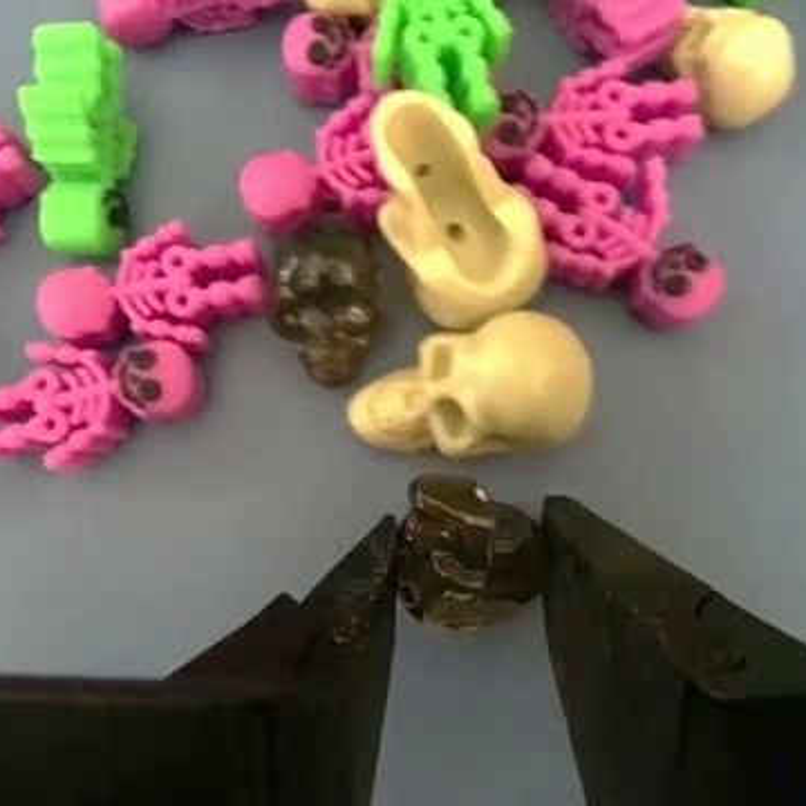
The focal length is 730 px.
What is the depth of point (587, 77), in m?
0.110
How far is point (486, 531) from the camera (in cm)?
9.5
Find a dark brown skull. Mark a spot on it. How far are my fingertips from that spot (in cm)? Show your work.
Where the fingertips would meet: at (443, 537), depth: about 11.0 cm
Dark brown skull: at (471, 527), depth: about 9.4 cm
Ahead = object depth - fingertip depth = 9.4 - 11.0 = -1.6 cm
Right of the fingertips: about 0.2 cm
Down from the fingertips: about -0.4 cm
Distance = sqrt(ahead^2 + right^2 + down^2) = sqrt((-1.6)^2 + 0.2^2 + (-0.4)^2) = 1.7 cm
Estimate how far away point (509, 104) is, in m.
0.110
